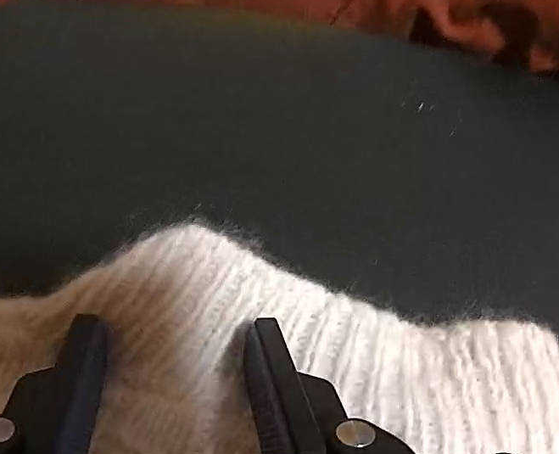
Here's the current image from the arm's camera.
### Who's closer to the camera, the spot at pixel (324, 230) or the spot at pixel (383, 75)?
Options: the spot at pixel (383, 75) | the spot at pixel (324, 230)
the spot at pixel (324, 230)

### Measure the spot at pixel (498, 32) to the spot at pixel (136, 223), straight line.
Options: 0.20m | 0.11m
0.20m

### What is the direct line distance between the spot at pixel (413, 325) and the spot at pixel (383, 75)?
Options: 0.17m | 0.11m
0.11m

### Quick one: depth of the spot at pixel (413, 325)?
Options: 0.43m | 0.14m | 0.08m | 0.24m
0.14m

